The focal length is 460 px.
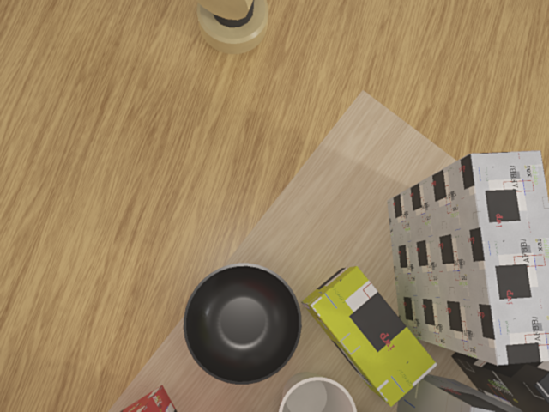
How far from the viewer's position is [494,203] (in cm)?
36.7

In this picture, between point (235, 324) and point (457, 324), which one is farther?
point (235, 324)

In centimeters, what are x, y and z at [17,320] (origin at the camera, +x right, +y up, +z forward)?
(-29.8, -13.3, 53.8)

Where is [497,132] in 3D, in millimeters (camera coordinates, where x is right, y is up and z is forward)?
(296, 97, 614)

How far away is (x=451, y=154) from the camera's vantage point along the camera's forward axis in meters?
0.605

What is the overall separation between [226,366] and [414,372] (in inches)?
8.08

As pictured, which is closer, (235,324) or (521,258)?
(521,258)

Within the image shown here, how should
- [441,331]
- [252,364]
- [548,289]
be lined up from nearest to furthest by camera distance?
[548,289] < [441,331] < [252,364]

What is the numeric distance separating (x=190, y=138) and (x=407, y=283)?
31.5 centimetres

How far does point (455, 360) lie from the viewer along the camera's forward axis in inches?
21.99

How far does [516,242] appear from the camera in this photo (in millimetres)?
363

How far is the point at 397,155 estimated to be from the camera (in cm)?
60.0

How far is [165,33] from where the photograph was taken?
1.991 feet

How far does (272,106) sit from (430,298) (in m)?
0.304

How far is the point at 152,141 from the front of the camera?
1.912ft

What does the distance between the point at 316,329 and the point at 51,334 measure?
1.017 feet

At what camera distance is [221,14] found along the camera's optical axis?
1.740ft
